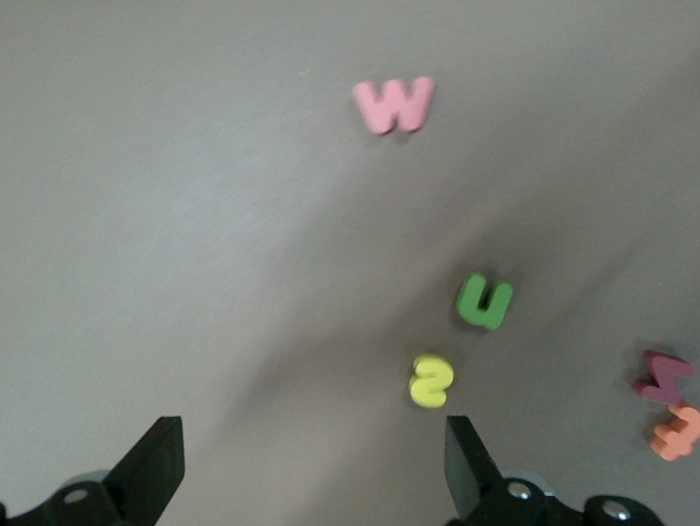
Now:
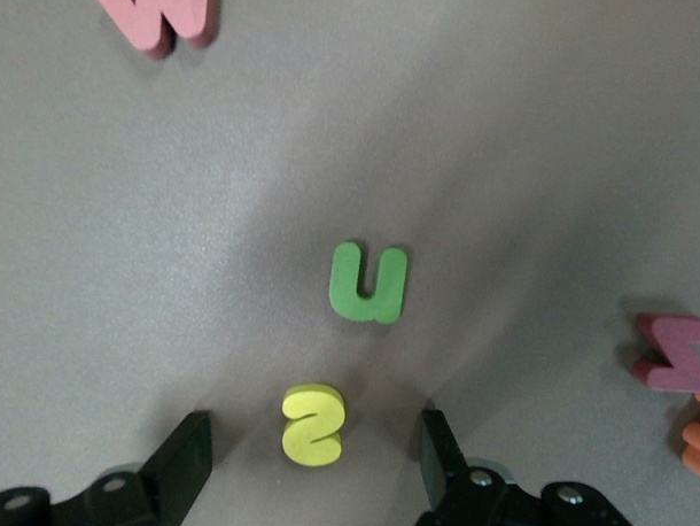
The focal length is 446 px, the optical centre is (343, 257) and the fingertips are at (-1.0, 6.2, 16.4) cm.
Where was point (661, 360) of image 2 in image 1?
[653, 381]
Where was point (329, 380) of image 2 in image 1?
[445, 357]
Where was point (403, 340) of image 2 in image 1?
[498, 341]
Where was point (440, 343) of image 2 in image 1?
[519, 347]
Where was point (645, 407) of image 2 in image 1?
[635, 408]
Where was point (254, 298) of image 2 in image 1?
[409, 299]
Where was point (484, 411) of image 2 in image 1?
[535, 395]
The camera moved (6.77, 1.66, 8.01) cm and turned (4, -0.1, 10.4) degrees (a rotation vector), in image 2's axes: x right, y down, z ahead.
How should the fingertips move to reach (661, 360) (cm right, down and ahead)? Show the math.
In image 1: (653, 381)
Lens distortion: small, but the parallax is too slight for a reliable depth
Estimated depth ≈ 14.9 cm
Right of the camera ≈ 10.8 cm
Down from the camera ≈ 3.5 cm
Offset = (right, down, depth) − fingertips = (10.8, 3.5, 14.9) − (-1.0, 6.2, 16.4) = (11.8, -2.7, -1.5) cm
Would the fingertips close on that exact spot? no
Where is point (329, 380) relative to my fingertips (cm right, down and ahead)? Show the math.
In image 1: (445, 357)
Lens distortion: small
Without the rotation = (445, 357) rotated by (-4, 0.1, -10.4) degrees = (467, 369)
Disparity in x = 467 − 329 = 138 px
Pixels from centre = 467 − 343 = 124 px
Depth = (focal length × move right − pixels from centre × move ahead) / disparity = (446 × 6.77 − 124 × 8.01) / 138 = (3019.42 − 993.24) / 138 = 2026.18 / 138 = 14.7 cm
Right of the camera = (x − centre x) × depth / focal length = (329 − 343) × 14.7 / 446 = -0.5 cm
Down from the camera = (y − centre y) × depth / focal length = (380 − 257) × 14.7 / 446 = 4.1 cm
Offset = (right, down, depth) − fingertips = (-0.5, 4.1, 14.7) − (-1.0, 6.2, 16.4) = (0.5, -2.1, -1.7) cm
Would the fingertips close on that exact spot? no
